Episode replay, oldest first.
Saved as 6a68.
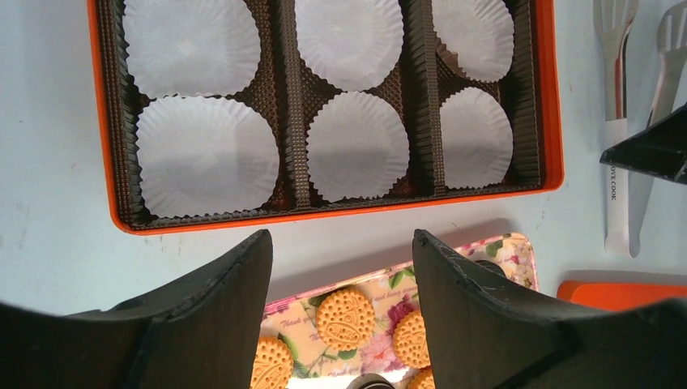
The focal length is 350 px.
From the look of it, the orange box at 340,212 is 9 inches from the camera.
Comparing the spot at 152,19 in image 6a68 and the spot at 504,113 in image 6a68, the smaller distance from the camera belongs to the spot at 152,19 in image 6a68.
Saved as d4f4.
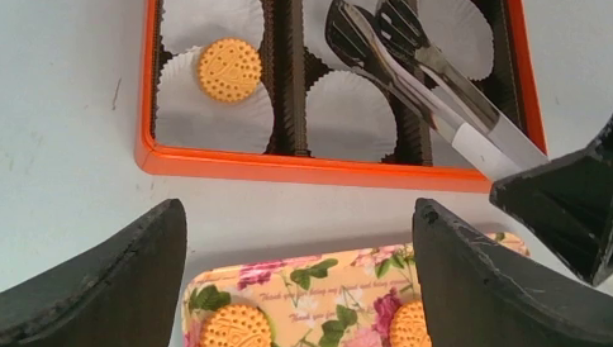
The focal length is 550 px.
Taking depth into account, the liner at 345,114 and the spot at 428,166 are 3 inches apart.
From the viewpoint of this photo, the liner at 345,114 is 17 inches away.
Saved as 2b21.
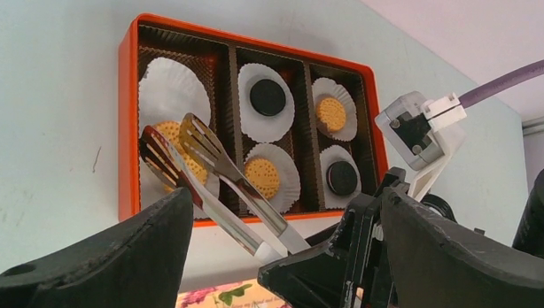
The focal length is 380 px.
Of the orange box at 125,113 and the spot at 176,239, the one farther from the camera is the orange box at 125,113.
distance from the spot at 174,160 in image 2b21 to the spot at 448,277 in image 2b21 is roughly 11 inches
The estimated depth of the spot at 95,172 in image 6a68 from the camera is 9 inches.
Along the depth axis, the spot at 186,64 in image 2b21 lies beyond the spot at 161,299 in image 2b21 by 12 inches.
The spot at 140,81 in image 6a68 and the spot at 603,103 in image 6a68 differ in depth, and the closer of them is the spot at 140,81 in image 6a68.
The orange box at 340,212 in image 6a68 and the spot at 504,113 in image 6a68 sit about 7 inches from each other.
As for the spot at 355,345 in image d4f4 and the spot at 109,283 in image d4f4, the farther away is the spot at 355,345 in image d4f4.
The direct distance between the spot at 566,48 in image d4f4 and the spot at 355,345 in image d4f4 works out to 15 inches.
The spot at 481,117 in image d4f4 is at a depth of 13 inches.
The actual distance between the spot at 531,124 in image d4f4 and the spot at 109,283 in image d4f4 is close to 17 inches.
